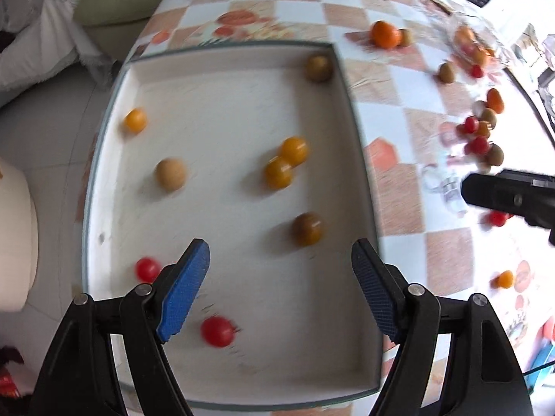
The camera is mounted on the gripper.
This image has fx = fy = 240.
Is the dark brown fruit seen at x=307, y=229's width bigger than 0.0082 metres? yes
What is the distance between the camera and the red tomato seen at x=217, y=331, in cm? Estimated at 12.4 centimetres.
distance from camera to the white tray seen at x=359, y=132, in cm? I'd estimate 16.0 centimetres.
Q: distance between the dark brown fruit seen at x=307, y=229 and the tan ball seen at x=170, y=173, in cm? ~10.3 centimetres
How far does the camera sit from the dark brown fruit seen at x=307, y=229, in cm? 15.1 centimetres.
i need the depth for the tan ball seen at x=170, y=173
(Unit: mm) 156 millimetres.
